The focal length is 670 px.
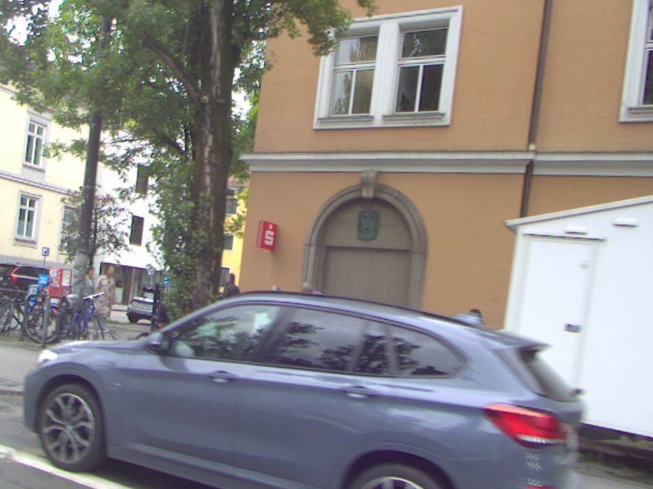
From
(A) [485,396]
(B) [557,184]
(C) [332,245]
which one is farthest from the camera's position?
(C) [332,245]

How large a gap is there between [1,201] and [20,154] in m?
2.60

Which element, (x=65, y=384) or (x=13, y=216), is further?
(x=13, y=216)

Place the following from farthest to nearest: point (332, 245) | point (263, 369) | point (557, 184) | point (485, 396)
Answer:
point (332, 245) → point (557, 184) → point (263, 369) → point (485, 396)

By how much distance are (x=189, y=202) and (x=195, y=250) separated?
76cm

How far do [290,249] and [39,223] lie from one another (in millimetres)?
21750

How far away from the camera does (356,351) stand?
429cm

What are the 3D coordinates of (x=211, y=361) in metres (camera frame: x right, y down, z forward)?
(-0.82, 0.80, 4.62)

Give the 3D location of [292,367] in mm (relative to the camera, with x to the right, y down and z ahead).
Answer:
(-228, 800, 4460)

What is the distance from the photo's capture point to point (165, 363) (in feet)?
15.4

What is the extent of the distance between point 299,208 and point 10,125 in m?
21.4

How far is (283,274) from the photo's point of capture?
17.1 metres

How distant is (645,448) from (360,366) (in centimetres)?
676

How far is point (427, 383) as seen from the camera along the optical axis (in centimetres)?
407

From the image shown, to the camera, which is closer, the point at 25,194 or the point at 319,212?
the point at 319,212

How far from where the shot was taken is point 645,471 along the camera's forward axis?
26.3ft

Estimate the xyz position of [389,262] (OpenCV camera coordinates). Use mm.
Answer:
(1530, 432, 16838)

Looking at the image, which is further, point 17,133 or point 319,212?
point 17,133

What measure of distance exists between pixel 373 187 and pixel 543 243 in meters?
8.19

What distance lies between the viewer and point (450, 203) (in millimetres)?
15626

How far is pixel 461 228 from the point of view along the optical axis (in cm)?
1547

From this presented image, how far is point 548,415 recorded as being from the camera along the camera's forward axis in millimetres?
3853

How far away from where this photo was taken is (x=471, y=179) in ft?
50.9
